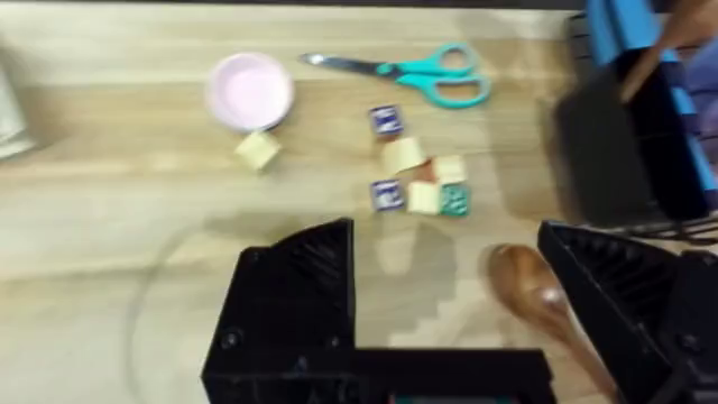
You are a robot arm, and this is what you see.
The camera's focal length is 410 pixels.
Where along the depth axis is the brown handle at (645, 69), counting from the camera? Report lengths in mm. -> Roughly 365 mm from the viewpoint.
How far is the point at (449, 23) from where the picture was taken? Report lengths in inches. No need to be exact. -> The camera is 19 in from the point at (449, 23).
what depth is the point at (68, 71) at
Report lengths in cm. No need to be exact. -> The point at (68, 71) sits about 41 cm away.
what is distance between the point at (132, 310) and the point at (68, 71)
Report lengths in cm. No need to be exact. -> Estimated: 25 cm.
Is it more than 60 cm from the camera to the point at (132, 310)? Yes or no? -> No
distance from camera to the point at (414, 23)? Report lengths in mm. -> Roughly 484 mm.
